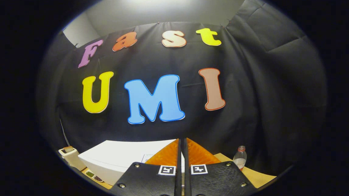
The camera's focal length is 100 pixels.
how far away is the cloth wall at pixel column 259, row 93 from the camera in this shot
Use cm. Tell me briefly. 48.4 cm.
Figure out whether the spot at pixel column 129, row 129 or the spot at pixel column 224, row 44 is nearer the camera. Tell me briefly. Looks like the spot at pixel column 129, row 129.
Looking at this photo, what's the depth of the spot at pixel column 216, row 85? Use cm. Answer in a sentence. The depth is 55.2 cm.
